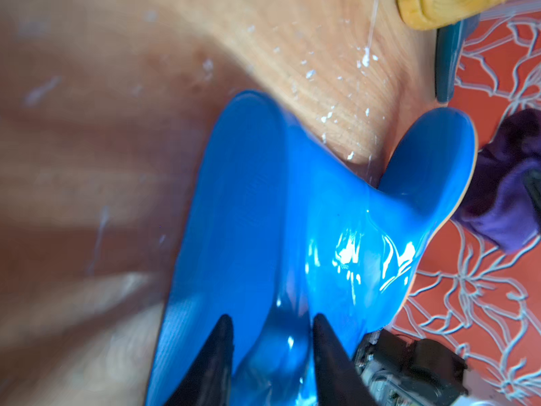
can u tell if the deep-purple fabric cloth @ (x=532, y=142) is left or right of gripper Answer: right
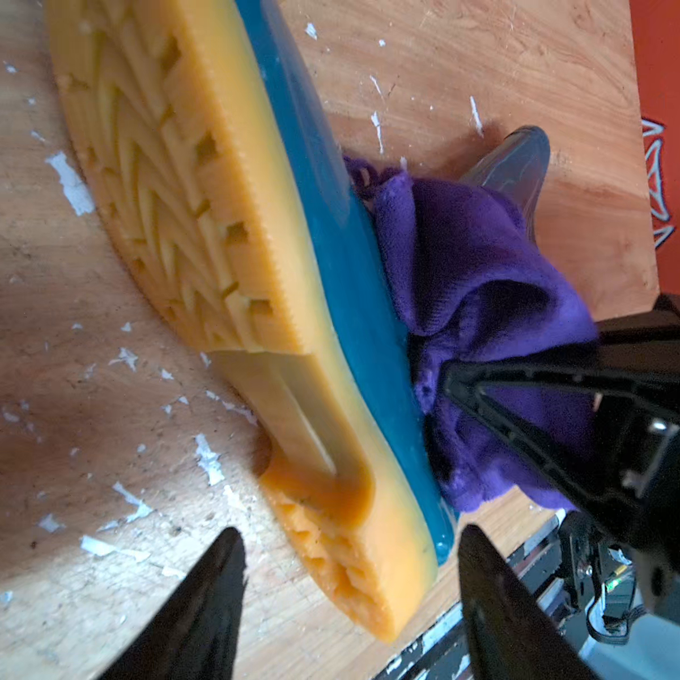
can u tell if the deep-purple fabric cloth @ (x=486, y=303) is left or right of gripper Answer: right
